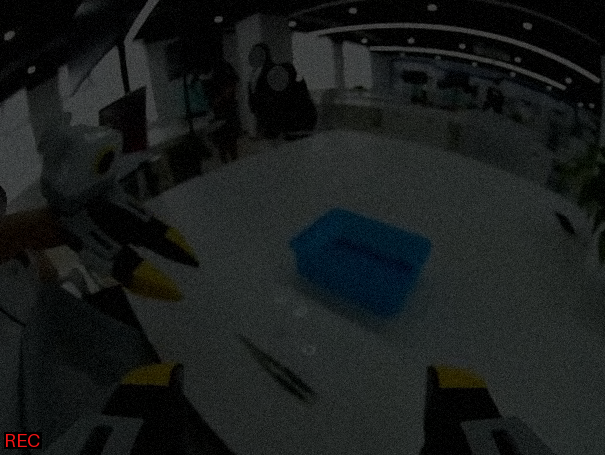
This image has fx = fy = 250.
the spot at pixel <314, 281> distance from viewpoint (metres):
0.3
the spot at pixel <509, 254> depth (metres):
0.4
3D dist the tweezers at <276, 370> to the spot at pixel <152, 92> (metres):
4.5
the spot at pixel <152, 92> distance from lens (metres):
3.1
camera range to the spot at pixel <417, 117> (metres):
2.2
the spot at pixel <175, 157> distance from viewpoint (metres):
2.5
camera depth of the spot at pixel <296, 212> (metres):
0.5
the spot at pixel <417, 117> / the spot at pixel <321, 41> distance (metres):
3.5
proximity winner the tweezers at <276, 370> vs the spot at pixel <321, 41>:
tweezers at <276, 370>
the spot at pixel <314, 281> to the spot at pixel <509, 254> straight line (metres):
0.4
